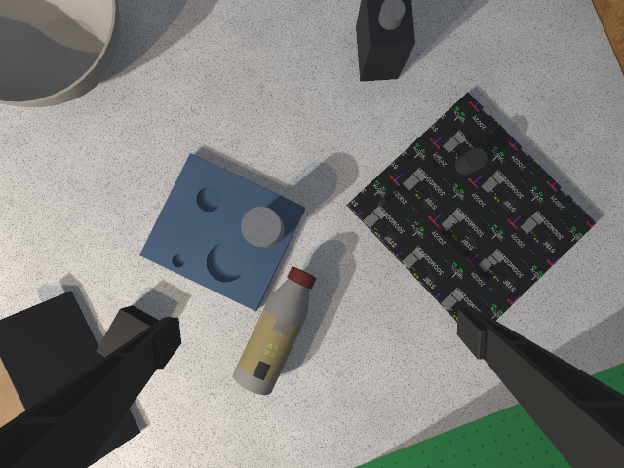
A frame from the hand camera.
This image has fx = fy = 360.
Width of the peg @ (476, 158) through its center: 2 cm
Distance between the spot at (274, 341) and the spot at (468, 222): 25 cm
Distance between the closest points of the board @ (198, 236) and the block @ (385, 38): 16 cm
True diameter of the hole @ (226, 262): 4 cm
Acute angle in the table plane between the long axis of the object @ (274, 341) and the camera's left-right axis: 65°
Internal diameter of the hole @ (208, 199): 3 cm
